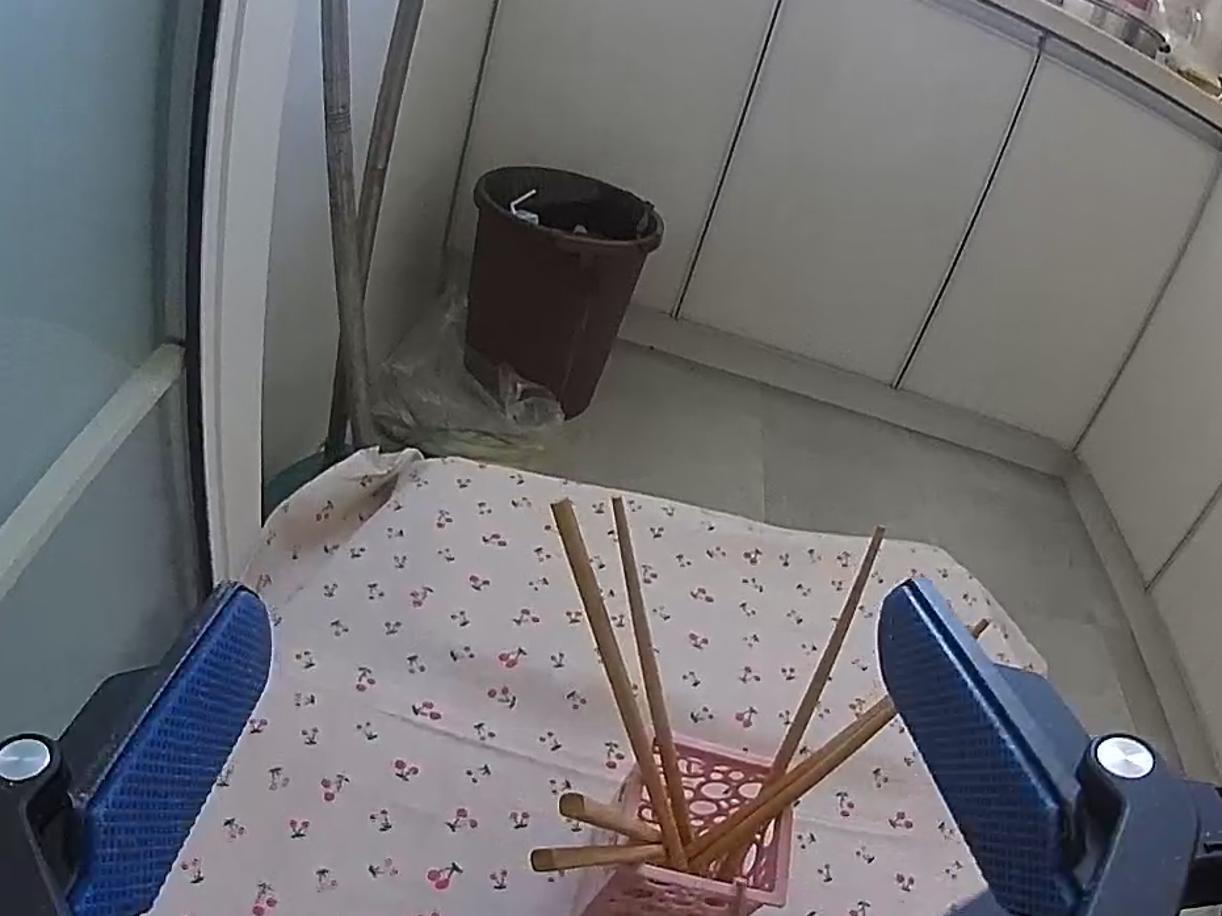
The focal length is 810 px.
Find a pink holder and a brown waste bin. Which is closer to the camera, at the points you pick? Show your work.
Pink holder: pixel (670, 912), depth ≈ 30.8 cm
Brown waste bin: pixel (553, 284), depth ≈ 101.4 cm
Comparison: 30.8 < 101.4
Closer: pink holder
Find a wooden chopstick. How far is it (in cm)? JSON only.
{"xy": [567, 521], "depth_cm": 31.4}
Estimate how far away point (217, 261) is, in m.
0.346
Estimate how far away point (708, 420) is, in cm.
126.1
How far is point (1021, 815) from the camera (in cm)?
6.9
